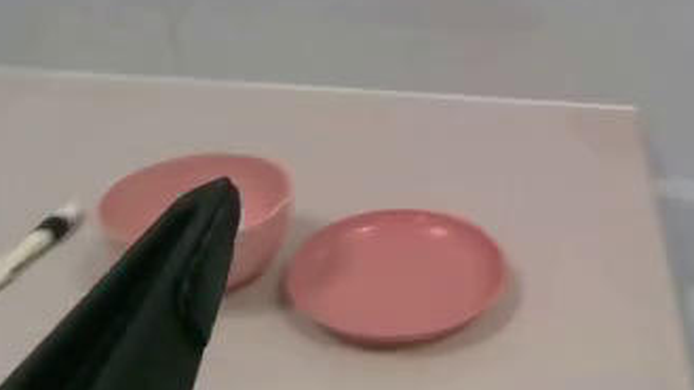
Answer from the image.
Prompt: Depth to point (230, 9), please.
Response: 940 mm

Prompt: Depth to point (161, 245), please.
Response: 107 mm

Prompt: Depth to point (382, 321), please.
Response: 501 mm

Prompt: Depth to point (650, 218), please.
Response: 579 mm

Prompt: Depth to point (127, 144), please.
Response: 798 mm

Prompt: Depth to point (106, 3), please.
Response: 996 mm

